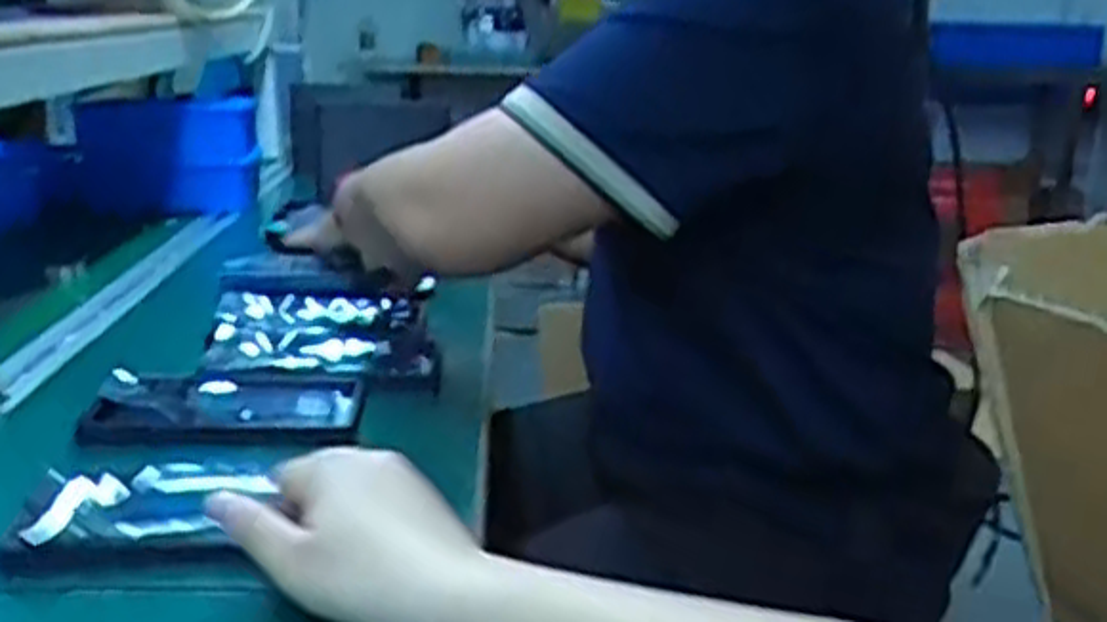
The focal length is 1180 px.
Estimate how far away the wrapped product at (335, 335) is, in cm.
89.3
